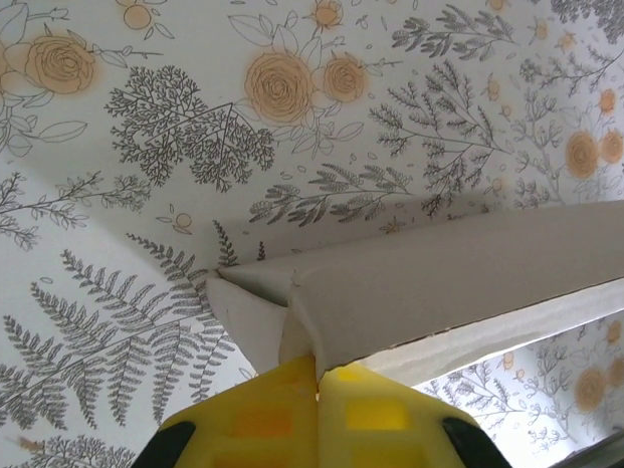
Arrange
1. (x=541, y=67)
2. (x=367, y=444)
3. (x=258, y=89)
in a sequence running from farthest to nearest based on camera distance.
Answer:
(x=541, y=67), (x=258, y=89), (x=367, y=444)

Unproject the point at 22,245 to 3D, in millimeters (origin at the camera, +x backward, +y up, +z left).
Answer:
(-178, -5, 133)

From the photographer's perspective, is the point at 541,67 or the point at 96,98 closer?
the point at 96,98

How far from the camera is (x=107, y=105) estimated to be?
188mm

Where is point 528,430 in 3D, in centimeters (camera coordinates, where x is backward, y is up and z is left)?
(-31.2, -15.8, -17.4)

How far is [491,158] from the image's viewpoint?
28.3 centimetres

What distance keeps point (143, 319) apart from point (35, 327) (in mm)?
47

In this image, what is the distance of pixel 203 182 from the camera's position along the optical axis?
0.21 metres

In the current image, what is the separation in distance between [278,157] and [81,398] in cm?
15.9

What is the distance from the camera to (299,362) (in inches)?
3.42

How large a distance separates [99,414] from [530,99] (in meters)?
0.35

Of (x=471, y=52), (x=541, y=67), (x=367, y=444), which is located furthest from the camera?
(x=541, y=67)

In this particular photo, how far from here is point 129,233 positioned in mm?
195

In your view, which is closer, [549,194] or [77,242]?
[77,242]

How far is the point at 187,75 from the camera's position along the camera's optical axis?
0.20m

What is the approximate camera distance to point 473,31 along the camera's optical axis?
270 mm

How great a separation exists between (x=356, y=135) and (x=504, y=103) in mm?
127

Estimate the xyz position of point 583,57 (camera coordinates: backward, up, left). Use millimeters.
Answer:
(-314, 143, -220)

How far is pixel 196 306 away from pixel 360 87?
0.527 ft

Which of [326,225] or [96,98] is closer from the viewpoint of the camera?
[96,98]

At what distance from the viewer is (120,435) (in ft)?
0.65

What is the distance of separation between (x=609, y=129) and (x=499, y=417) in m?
0.26

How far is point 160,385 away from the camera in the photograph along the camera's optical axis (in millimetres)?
204
